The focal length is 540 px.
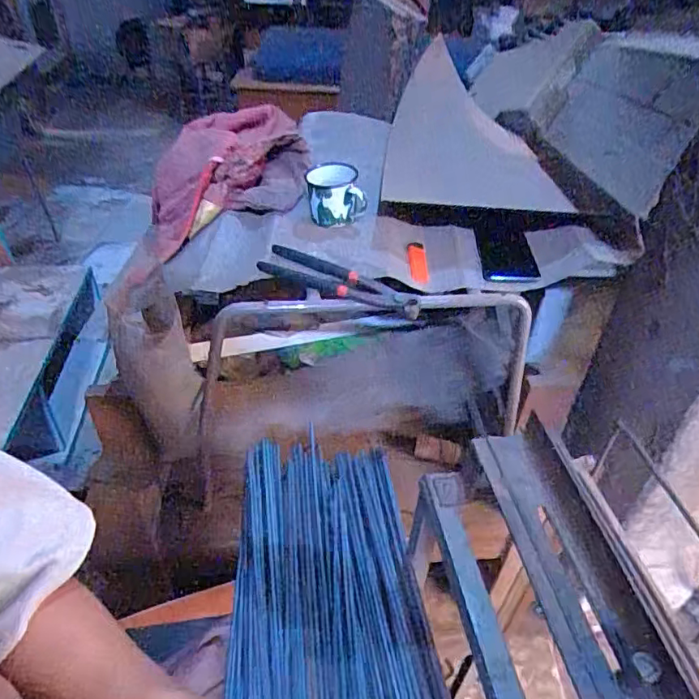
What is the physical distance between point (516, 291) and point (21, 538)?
0.618 metres

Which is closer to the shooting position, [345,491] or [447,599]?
[345,491]

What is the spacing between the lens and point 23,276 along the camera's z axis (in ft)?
5.177

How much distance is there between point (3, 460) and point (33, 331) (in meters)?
1.332

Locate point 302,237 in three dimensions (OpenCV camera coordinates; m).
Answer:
(-0.070, -0.165, 0.802)

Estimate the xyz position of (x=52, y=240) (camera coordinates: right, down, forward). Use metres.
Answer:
(-1.398, -0.513, 2.562)

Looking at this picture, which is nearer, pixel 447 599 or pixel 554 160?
pixel 447 599

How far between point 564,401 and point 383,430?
33.9 centimetres

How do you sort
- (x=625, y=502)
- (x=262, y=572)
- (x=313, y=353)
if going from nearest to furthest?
(x=262, y=572), (x=625, y=502), (x=313, y=353)

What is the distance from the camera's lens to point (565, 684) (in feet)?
3.539

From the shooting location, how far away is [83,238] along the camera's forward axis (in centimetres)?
248.5

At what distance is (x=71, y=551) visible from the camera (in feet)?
1.077

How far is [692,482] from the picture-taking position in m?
0.824

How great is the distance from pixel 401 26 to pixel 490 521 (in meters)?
1.010

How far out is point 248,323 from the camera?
1.082 meters

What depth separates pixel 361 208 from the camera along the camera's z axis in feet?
2.571

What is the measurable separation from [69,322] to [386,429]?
99.0 centimetres

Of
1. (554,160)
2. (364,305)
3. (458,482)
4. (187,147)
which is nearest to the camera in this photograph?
(458,482)

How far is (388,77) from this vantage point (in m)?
1.428

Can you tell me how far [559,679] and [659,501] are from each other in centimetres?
48.2

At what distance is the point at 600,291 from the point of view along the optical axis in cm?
110.7

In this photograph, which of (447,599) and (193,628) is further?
(447,599)

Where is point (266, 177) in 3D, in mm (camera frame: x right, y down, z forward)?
(-141, -291, 926)
